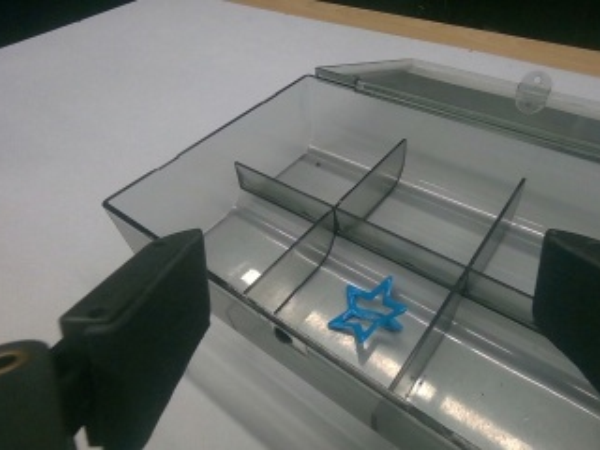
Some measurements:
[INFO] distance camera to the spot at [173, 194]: 7.0 in
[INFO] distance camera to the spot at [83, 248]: 8.2 in
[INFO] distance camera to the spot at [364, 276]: 6.7 in
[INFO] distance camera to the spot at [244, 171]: 7.9 in
